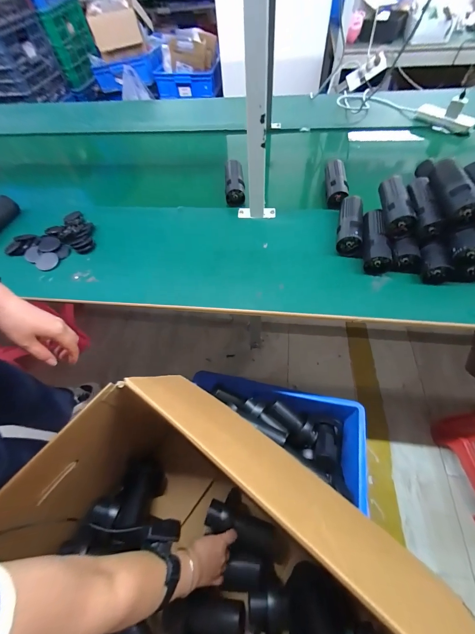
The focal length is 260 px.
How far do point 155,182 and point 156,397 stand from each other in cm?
91.5

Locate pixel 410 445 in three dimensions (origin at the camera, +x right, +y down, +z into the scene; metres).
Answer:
(0.706, 0.523, 1.057)

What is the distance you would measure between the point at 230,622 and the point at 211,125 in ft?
4.765

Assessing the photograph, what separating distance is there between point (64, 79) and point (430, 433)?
3104 millimetres

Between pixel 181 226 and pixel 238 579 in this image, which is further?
pixel 181 226

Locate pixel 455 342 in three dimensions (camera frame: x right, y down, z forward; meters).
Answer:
(1.057, 0.123, 1.258)

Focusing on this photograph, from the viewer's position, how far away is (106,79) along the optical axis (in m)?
1.762

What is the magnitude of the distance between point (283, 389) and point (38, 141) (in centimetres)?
151.8

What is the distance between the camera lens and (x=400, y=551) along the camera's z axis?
1.327 ft

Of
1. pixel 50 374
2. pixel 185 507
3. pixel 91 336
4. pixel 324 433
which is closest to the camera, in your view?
pixel 185 507

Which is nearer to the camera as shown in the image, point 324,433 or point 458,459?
point 324,433

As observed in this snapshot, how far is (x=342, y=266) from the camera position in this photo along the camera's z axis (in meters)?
0.596

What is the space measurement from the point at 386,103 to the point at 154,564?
1.576 meters

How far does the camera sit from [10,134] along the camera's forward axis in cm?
117.2

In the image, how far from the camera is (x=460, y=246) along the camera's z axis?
484mm

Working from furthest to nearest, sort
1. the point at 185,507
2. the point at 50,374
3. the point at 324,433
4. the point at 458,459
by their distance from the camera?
the point at 50,374 > the point at 458,459 > the point at 324,433 > the point at 185,507

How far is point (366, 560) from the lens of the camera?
0.367 m

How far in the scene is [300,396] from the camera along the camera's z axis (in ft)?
2.621

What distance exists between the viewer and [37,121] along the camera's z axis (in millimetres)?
1152

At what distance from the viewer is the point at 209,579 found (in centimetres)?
47.2

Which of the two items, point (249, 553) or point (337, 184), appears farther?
point (337, 184)

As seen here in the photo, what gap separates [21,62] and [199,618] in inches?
112.70

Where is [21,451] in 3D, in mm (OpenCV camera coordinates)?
(-390, 243, 469)
